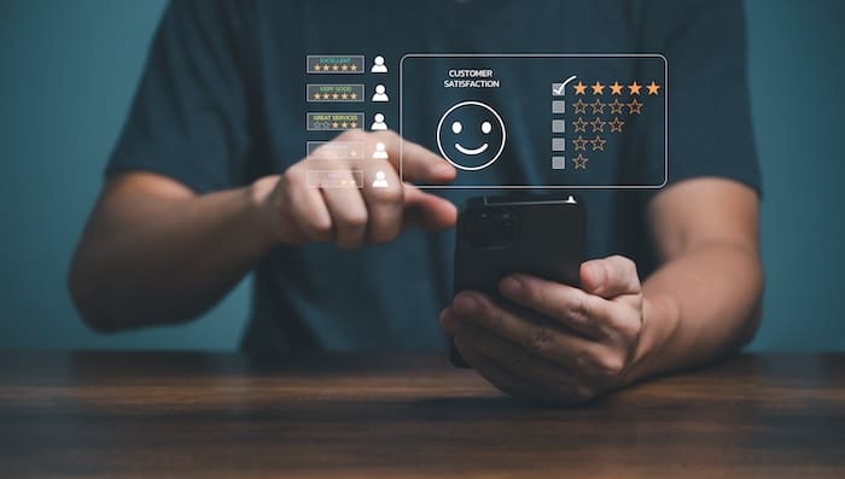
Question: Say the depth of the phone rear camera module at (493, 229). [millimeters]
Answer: It's 809 millimeters away.

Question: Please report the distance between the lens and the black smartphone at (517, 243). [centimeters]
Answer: 80.7 centimeters, roughly.

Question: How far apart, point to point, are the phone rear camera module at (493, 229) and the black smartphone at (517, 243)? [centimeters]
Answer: 1.6 centimeters

